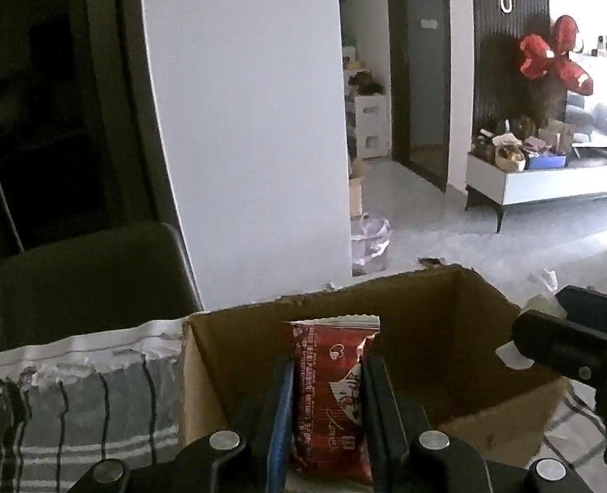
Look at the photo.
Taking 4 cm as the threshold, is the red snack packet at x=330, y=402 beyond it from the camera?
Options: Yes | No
Yes
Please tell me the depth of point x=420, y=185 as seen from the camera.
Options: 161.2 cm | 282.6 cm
282.6 cm
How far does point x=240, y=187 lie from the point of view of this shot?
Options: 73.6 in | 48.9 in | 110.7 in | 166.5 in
48.9 in
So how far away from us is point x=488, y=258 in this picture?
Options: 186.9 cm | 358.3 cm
186.9 cm
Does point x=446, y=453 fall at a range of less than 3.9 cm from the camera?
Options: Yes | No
No
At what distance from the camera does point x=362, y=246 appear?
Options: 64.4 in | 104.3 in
64.4 in
